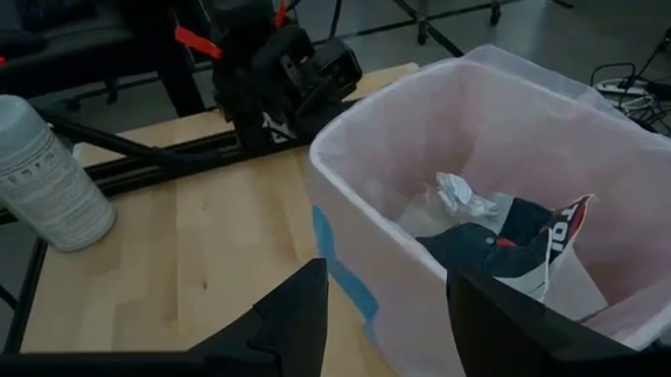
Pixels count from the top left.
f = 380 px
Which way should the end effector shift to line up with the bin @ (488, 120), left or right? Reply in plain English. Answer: The bin lies to the gripper's right.
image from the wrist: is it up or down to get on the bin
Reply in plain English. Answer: In image space, the end effector points at the bin after moving up.
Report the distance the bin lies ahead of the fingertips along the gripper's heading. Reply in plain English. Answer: The remaining forward travel before the fingers are even with the bin is 21 centimeters.
